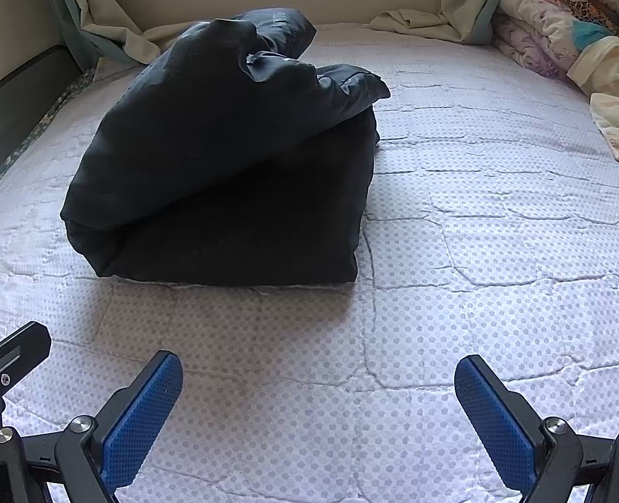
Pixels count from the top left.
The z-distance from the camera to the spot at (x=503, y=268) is 198 mm.
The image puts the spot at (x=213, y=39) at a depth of 110 mm.
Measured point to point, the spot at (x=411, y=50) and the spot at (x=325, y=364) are 662 mm apart.
